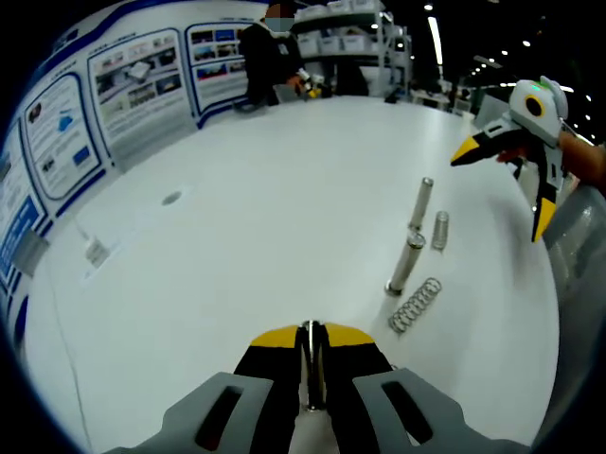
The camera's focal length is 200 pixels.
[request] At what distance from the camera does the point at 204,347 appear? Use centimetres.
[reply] 12.1 centimetres
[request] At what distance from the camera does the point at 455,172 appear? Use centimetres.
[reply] 29.0 centimetres
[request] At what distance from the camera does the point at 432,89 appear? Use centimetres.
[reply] 319.7 centimetres
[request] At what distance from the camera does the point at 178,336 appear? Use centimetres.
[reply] 12.6 centimetres
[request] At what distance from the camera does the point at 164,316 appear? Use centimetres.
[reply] 13.9 centimetres
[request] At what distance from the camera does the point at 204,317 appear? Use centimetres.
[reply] 14.1 centimetres
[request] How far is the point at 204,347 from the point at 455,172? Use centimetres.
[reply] 44.5 centimetres
